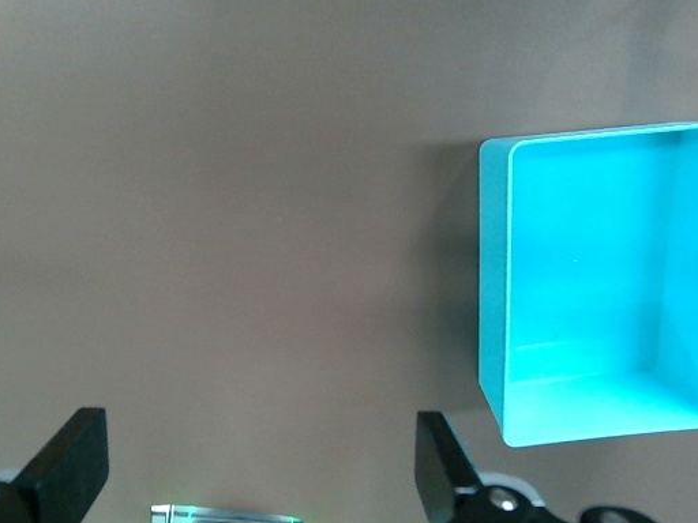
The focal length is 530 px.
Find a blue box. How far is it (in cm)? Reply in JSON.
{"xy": [608, 222], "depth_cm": 58.8}
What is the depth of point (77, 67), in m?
0.534
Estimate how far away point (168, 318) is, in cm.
60.5
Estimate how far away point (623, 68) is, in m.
0.548
